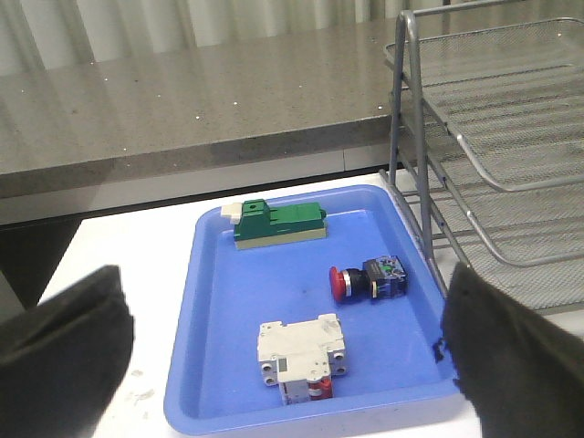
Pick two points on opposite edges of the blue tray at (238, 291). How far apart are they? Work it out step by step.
Actual span: about 25.8 cm
Edges: (177, 327), (436, 287)
Apparent span = sqrt((436 - 177)^2 + (327 - 287)^2) = 262 px
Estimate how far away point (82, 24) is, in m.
1.155
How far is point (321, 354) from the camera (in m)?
0.383
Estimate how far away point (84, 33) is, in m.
1.170
